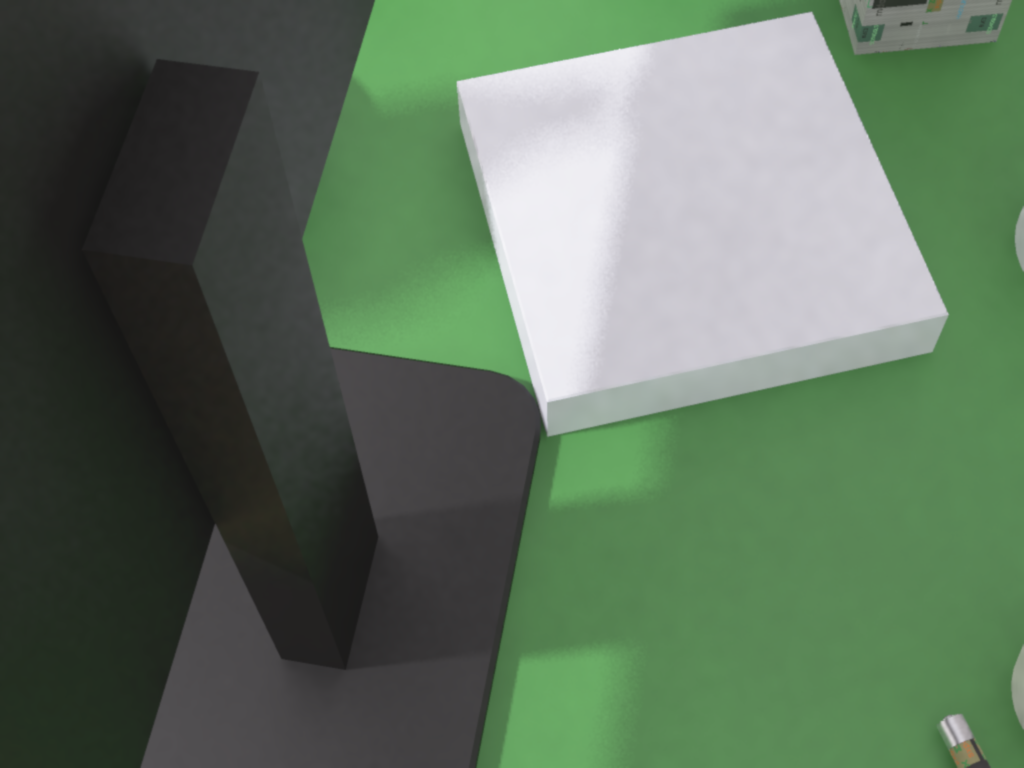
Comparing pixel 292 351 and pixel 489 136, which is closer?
pixel 292 351

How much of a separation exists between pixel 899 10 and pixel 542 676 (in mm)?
352

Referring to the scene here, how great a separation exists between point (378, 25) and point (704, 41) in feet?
0.53

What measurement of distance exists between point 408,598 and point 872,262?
0.23m

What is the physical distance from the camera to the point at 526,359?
62.6 cm

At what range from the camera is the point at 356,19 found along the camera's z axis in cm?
53.3

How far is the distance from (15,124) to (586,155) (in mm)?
383

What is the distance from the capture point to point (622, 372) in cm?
58.9

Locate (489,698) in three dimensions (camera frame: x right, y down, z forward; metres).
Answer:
(-0.008, 0.118, 0.553)

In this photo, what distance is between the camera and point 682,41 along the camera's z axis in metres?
0.67

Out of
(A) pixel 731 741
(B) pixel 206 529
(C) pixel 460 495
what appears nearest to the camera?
(B) pixel 206 529

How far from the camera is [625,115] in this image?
0.65m

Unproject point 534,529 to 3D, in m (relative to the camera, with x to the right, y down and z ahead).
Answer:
(0.009, 0.058, 0.590)

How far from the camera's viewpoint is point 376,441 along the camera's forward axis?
60.0 centimetres

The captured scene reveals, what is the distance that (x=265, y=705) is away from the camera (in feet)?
1.79

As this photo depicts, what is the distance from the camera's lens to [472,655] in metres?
0.56

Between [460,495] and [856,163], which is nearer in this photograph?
[460,495]

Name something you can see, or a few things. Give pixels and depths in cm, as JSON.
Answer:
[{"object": "box", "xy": [692, 223], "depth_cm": 62.4}]
